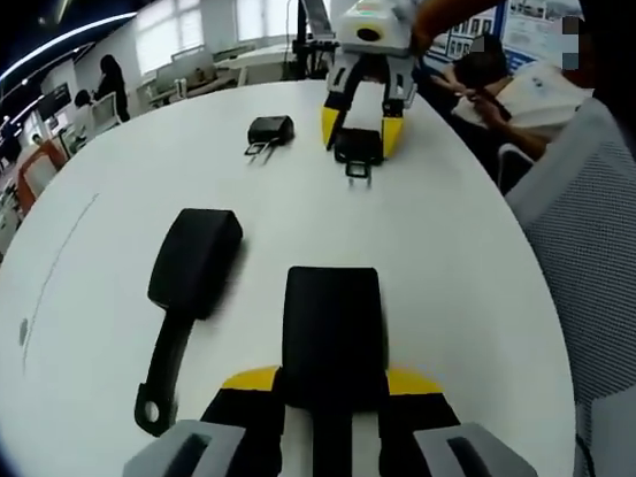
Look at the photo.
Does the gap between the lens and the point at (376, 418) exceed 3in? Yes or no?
yes
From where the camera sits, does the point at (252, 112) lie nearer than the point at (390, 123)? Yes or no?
no
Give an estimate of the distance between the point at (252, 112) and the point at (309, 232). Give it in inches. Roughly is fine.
13
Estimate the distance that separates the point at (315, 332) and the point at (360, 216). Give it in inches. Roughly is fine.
5
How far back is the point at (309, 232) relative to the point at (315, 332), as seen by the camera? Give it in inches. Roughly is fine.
3
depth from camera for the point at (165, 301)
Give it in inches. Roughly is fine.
5
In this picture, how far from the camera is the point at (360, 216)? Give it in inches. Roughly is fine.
8
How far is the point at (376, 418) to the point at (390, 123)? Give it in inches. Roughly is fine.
10
